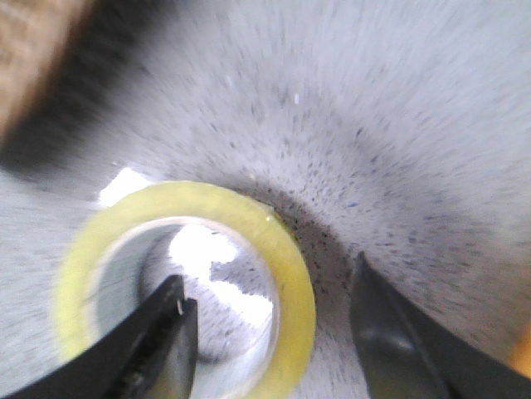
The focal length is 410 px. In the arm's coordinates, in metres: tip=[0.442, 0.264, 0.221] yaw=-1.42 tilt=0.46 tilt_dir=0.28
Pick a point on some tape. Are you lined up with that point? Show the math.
Tape: at (290, 275)
Spot straight below the gripper: (280, 280)
Gap right in the picture ≈ 0.004 m
Gap up in the picture ≈ 0.001 m
Picture right, in the arm's axes = (cos(yaw), sin(yaw)) = (cos(-1.42), sin(-1.42)) = (0.150, -0.989)
Picture up, in the arm's axes = (-sin(yaw), cos(yaw)) = (0.989, 0.150)
Move = gap right × picture right + gap up × picture up = 0.004 × (0.150, -0.989) + 0.001 × (0.989, 0.150) = (0.002, -0.004) m
Target = tip + move = (0.442, 0.264) + (0.002, -0.004) = (0.444, 0.260) m
Distance to move = √(0.002² + (-0.004)²) = 0.004 m
Lined up (within 0.02 m)? 0.004 < 0.02, so yes
